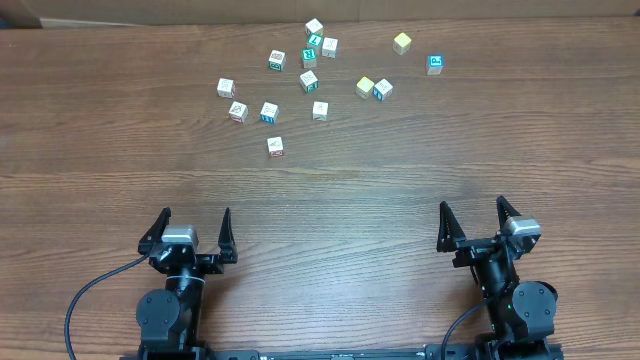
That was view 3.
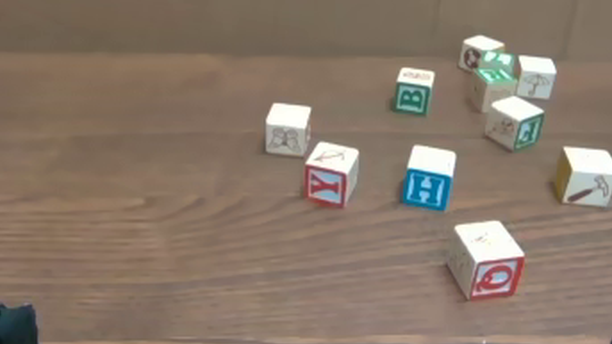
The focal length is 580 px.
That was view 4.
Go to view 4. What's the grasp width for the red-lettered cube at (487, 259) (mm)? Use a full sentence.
From the image, the width of the red-lettered cube at (487, 259) is estimated at 41 millimeters.
